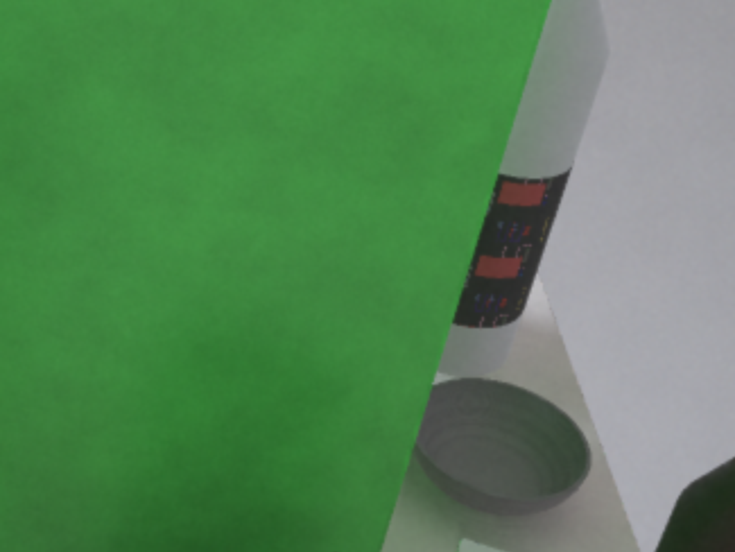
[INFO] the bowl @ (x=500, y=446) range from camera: 110.5 centimetres
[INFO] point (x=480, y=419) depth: 110.9 centimetres
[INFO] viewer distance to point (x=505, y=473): 108.5 centimetres
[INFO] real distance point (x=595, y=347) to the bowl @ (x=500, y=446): 186.6 centimetres
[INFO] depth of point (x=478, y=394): 110.9 centimetres
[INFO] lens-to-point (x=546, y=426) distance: 110.3 centimetres
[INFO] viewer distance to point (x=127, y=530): 77.5 centimetres
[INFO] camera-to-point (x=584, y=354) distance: 292.4 centimetres
